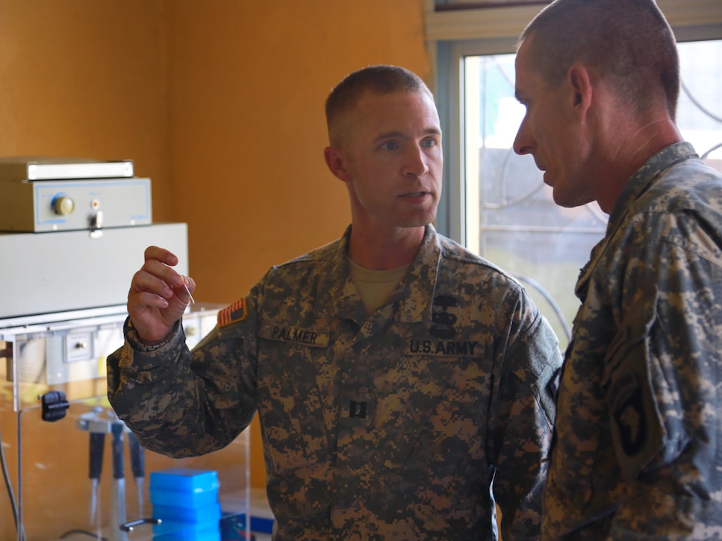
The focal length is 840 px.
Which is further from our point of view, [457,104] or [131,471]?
[457,104]

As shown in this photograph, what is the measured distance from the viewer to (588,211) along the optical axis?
2.67 metres

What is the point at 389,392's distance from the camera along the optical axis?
4.76 ft

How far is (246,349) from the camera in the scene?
1.55m

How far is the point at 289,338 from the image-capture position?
1.54 m

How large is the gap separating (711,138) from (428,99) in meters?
1.25

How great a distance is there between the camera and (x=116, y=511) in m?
2.15

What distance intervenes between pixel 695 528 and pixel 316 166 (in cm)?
231

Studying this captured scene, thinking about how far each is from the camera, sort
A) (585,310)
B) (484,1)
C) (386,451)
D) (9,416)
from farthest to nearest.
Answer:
(484,1) → (9,416) → (386,451) → (585,310)

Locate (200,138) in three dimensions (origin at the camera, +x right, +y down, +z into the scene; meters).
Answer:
(-0.61, -0.50, 3.21)

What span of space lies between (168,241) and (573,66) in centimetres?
146

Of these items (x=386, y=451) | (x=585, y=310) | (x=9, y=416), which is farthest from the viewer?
(x=9, y=416)

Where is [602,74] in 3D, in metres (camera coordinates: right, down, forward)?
(0.28, -0.23, 0.99)

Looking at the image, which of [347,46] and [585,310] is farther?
[347,46]

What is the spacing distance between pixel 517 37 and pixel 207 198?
4.30 ft

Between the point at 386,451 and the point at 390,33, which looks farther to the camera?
the point at 390,33

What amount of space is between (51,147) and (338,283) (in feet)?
5.20

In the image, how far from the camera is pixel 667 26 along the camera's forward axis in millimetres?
1002

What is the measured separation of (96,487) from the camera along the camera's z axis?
2157 millimetres

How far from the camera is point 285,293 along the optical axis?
1.60 meters

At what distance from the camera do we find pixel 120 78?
3.02 metres

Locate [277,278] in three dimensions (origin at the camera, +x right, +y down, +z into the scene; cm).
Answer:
(-16, 2, 163)

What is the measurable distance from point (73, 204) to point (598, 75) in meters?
1.40
